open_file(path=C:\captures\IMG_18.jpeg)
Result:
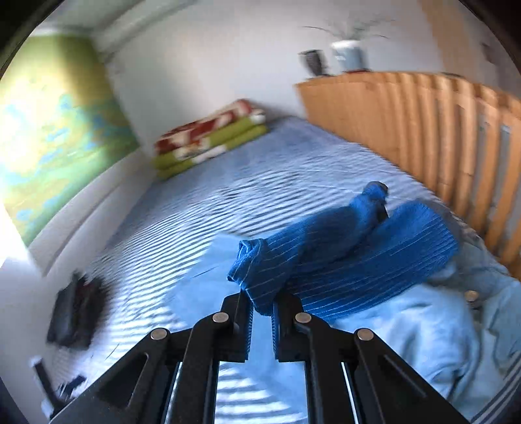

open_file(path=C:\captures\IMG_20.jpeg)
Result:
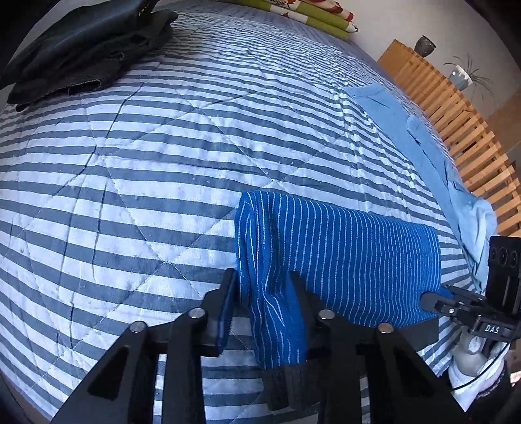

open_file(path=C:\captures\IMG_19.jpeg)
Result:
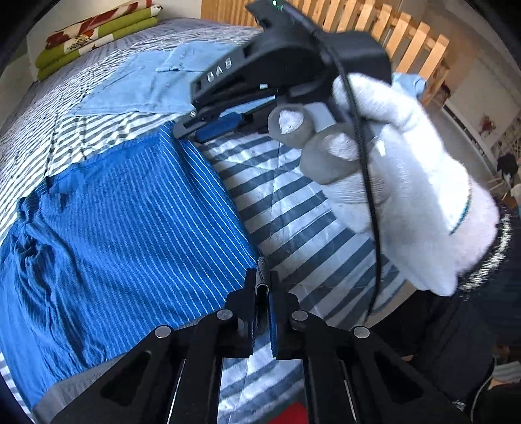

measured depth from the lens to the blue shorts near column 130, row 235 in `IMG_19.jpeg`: 13.1 cm.
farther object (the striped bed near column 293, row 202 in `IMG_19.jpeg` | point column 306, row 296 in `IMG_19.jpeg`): The striped bed near column 293, row 202 in `IMG_19.jpeg`.
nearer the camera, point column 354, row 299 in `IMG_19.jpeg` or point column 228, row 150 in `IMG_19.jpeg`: Point column 354, row 299 in `IMG_19.jpeg`.
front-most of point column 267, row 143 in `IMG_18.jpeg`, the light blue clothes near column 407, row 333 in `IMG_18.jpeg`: The light blue clothes near column 407, row 333 in `IMG_18.jpeg`.
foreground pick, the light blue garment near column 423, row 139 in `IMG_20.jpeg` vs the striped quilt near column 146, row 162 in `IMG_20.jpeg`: The striped quilt.
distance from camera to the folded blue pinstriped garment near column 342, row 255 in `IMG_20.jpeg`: 13.2 cm.
